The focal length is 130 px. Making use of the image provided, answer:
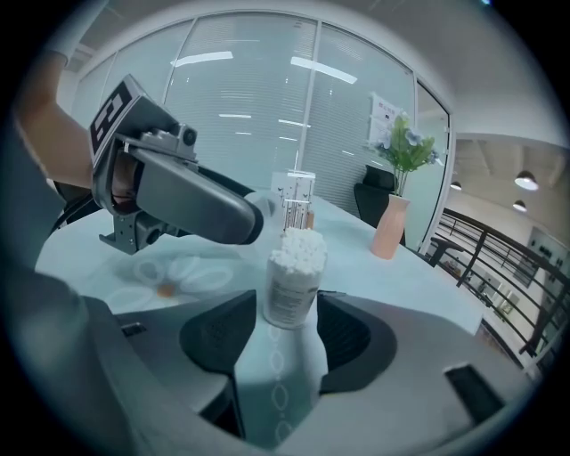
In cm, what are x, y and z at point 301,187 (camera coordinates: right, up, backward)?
(3.4, 8.0, -27.4)

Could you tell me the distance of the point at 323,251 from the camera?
11.5 cm

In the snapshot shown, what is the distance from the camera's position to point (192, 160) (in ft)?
0.406

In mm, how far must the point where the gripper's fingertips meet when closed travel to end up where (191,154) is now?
161

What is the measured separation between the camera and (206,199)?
6.0cm

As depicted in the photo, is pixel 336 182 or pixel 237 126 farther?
pixel 336 182

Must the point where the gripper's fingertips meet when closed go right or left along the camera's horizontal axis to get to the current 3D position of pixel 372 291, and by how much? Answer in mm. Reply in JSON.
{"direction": "right", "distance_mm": 131}

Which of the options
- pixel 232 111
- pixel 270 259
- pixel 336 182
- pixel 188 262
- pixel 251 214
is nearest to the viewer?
pixel 251 214

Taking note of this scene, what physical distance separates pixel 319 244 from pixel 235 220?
8.3cm

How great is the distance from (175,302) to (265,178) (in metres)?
0.896

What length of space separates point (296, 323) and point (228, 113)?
110.8 centimetres

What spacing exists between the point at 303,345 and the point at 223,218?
0.120 m

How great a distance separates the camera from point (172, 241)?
203 mm

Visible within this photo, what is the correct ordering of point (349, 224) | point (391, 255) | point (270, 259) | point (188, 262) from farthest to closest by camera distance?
1. point (349, 224)
2. point (391, 255)
3. point (188, 262)
4. point (270, 259)

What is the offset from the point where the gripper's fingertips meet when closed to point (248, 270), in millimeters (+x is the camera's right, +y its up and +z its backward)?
(-43, -9, -70)

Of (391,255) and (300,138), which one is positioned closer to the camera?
(391,255)

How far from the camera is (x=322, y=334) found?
0.297 ft

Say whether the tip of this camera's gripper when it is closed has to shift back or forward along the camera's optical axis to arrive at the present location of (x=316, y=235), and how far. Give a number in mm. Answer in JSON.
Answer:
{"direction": "forward", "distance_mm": 25}

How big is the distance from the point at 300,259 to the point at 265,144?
0.939m

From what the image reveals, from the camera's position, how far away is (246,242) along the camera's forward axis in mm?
69

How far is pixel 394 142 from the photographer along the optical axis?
0.205m

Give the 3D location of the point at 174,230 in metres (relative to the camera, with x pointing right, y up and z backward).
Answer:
(-0.133, -0.006, -0.134)

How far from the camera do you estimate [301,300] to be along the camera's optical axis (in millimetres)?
91

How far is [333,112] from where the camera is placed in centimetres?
78.1

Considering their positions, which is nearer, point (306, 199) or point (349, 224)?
point (306, 199)

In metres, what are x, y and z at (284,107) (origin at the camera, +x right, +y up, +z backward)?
(-0.005, 0.805, -0.739)

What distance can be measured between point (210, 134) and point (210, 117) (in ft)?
0.429
